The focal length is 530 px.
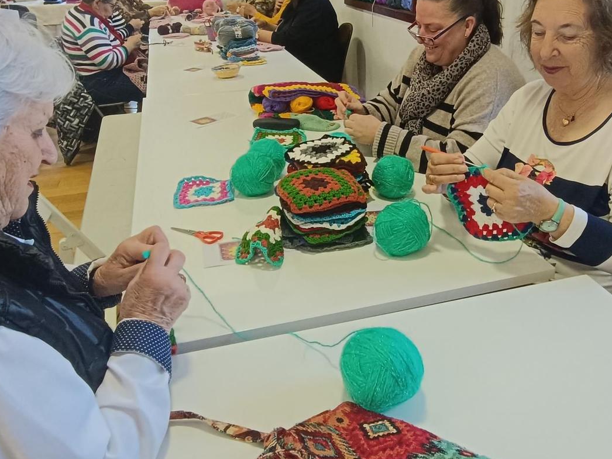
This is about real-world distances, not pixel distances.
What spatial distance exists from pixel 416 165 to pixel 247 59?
1.80 meters

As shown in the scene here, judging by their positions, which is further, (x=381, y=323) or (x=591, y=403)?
(x=381, y=323)

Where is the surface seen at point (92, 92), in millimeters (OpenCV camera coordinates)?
(-1471, -970, 3733)

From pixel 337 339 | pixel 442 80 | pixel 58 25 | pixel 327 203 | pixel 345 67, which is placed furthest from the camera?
pixel 58 25

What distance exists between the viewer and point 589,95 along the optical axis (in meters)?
1.24

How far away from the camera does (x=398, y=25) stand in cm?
325

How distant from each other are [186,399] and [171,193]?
776 millimetres

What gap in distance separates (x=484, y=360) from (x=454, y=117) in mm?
1092

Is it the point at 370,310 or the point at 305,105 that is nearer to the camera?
the point at 370,310

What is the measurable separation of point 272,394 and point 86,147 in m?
3.51

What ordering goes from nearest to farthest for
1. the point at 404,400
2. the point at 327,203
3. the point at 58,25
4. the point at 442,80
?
the point at 404,400 < the point at 327,203 < the point at 442,80 < the point at 58,25

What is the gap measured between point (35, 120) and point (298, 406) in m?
0.58

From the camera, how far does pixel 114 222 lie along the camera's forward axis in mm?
2137

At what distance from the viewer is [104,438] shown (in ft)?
2.24

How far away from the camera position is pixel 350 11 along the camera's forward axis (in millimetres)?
4072

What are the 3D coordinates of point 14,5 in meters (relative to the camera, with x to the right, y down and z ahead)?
(-3.23, -2.52, 5.95)

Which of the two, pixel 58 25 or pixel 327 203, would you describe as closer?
pixel 327 203

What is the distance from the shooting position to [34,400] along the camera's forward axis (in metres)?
0.62

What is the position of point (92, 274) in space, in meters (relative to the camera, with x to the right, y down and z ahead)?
(-0.43, 0.09, 1.12)

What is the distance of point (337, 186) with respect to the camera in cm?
125

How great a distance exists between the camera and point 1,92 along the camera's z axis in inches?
28.2

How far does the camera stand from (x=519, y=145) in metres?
1.39

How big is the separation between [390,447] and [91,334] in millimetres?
478
